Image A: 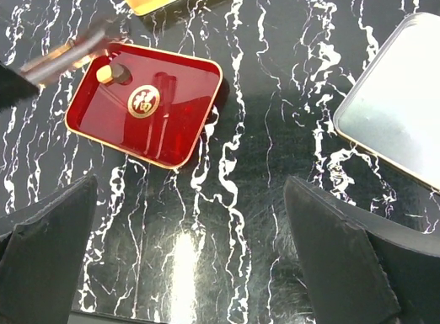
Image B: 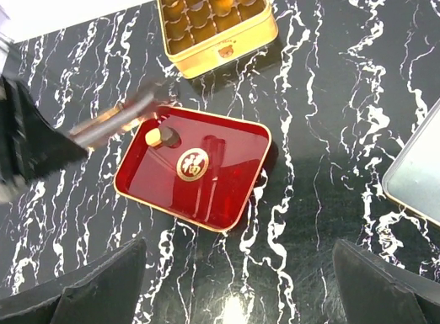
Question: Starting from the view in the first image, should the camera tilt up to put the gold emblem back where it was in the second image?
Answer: yes

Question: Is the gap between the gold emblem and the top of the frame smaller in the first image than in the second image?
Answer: yes

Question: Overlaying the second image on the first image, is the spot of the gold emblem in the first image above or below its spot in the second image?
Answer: above

